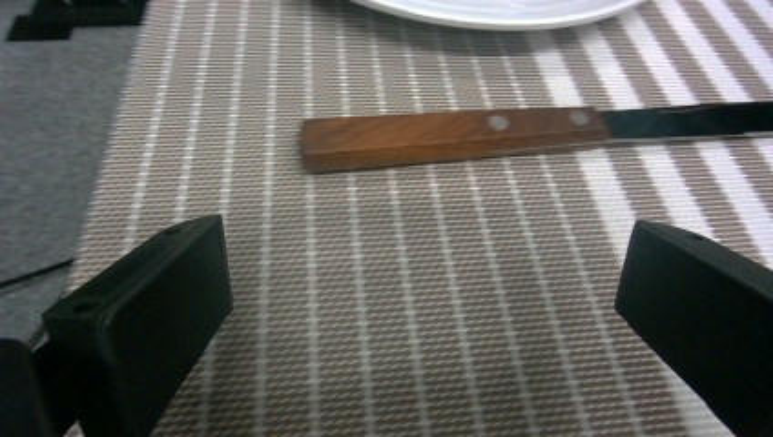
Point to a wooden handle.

(x=451, y=137)

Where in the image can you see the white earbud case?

I don't see the white earbud case anywhere in the frame.

